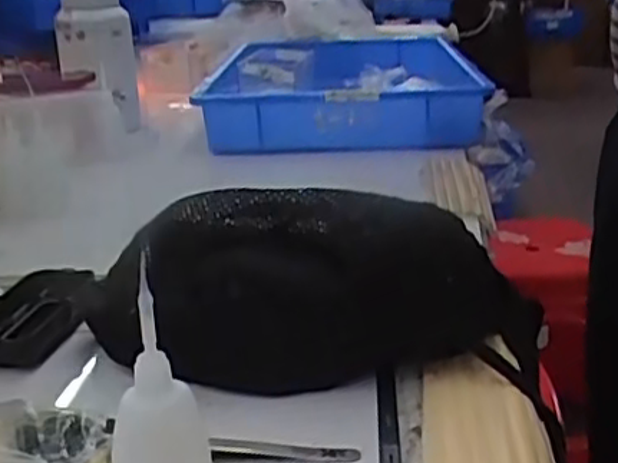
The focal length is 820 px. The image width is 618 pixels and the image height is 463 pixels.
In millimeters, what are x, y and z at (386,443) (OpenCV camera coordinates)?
(40, 109, 421)

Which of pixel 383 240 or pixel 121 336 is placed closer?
pixel 383 240

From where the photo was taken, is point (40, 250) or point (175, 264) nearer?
point (175, 264)

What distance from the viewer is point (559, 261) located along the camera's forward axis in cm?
152.0

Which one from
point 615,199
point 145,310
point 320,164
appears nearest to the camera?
point 145,310

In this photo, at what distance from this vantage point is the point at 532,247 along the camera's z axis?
1.57 meters

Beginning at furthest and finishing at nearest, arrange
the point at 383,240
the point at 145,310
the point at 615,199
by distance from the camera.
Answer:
the point at 615,199 → the point at 383,240 → the point at 145,310

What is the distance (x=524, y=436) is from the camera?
0.43m

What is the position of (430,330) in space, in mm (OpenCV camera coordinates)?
(74, 60, 497)

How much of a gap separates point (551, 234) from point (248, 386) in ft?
4.04

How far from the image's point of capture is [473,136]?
103.0 cm

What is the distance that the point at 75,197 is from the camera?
1023 mm

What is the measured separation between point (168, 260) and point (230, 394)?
0.288 feet

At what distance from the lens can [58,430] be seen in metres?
0.42

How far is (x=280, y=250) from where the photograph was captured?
48.7cm

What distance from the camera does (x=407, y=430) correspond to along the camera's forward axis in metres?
0.45

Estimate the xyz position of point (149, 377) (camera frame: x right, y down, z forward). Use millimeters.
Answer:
(-72, 66, 375)

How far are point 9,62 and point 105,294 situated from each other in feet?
4.26

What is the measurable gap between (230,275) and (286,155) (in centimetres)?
59.2

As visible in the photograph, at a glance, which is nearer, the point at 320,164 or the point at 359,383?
the point at 359,383

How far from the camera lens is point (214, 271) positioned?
1.592 ft

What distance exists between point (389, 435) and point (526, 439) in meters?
0.07

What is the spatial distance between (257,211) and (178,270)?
77 mm
